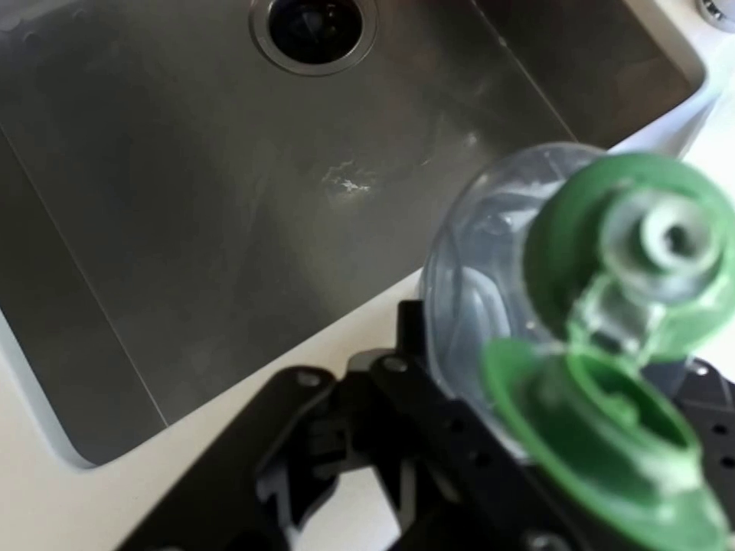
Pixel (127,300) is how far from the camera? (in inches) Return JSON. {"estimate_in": 18.6}
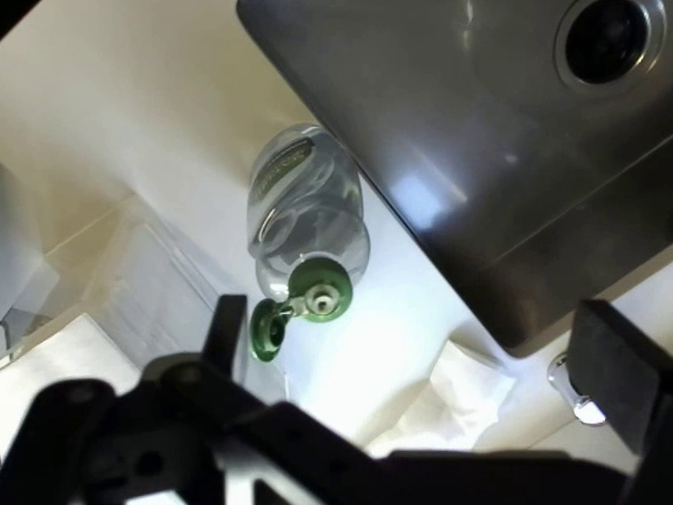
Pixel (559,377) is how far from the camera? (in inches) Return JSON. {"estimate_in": 23.2}
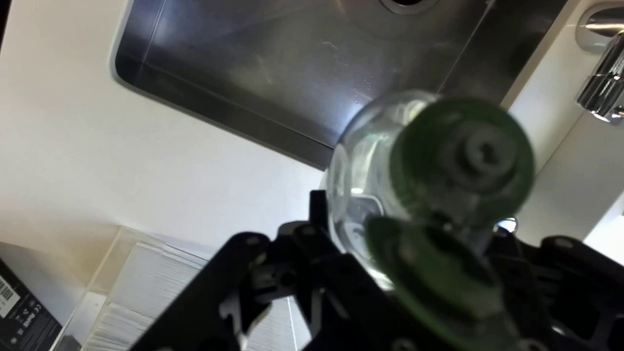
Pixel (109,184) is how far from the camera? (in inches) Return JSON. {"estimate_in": 14.9}
